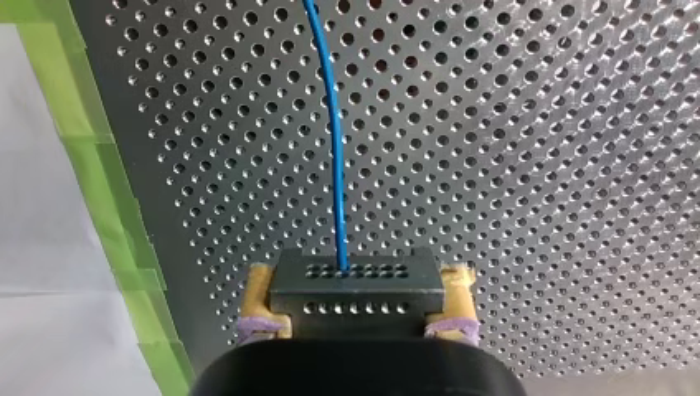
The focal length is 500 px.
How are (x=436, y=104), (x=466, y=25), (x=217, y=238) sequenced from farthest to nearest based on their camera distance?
1. (x=217, y=238)
2. (x=436, y=104)
3. (x=466, y=25)

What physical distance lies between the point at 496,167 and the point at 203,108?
0.718ft

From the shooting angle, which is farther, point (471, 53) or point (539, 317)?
point (539, 317)

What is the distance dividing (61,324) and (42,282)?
0.05 m

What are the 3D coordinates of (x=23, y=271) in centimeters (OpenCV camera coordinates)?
(-29.5, 5.4, 44.8)

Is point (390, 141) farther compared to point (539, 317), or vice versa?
point (539, 317)

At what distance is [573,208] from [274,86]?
0.817 ft

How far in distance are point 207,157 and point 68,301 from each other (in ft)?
0.71

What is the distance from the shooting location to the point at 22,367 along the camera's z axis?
519 mm

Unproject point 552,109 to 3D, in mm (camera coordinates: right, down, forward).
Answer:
(141, -72, 351)

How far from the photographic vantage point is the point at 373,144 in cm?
36.7

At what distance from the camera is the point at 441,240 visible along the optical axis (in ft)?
1.36

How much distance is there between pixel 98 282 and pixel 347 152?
0.26 metres

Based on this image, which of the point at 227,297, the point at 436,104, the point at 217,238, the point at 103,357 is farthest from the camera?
the point at 103,357

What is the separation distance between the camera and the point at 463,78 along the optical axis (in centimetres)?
33.9

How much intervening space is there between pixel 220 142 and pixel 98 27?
0.11m

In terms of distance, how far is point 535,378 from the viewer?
50.6 centimetres

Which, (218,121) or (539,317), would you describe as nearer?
(218,121)

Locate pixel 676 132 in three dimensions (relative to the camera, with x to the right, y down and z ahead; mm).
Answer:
(233, -57, 359)

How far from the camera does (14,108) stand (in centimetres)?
35.9

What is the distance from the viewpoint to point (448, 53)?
33.1 centimetres

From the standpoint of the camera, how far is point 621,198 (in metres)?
0.39

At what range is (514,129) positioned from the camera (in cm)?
35.9
